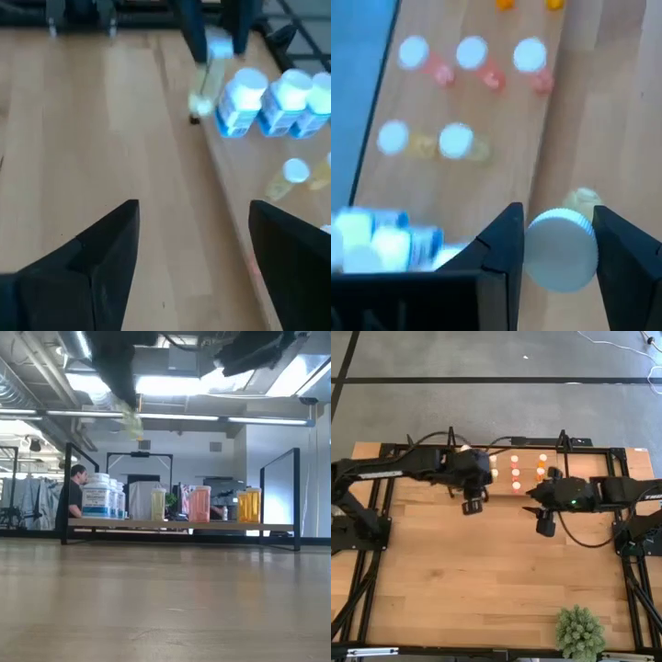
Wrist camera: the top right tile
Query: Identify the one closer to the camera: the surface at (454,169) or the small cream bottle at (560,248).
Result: the small cream bottle at (560,248)
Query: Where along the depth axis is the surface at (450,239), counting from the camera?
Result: about 30.9cm
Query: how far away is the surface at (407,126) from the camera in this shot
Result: about 35.0cm
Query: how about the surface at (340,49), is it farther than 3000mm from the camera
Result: no
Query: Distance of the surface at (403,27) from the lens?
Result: about 37.4cm
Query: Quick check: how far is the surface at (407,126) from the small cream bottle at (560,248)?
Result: about 28.9cm
